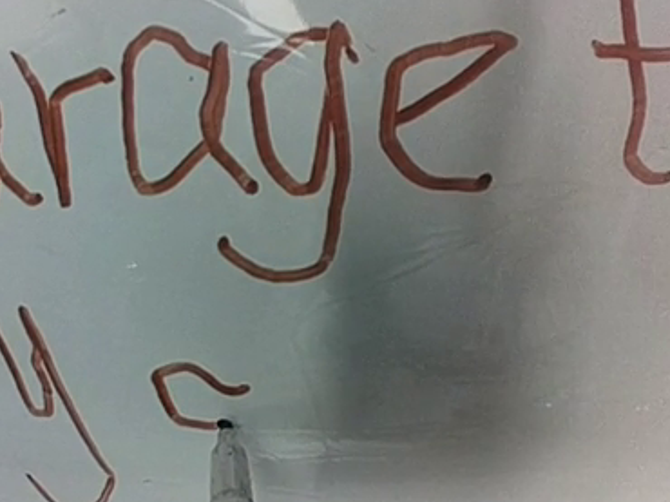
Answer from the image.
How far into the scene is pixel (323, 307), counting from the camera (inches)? 4.9 in
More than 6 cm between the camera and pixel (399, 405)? Yep
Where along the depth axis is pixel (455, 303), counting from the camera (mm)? 122 mm
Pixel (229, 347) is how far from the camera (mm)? 131 mm
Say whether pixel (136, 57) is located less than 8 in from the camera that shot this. Yep
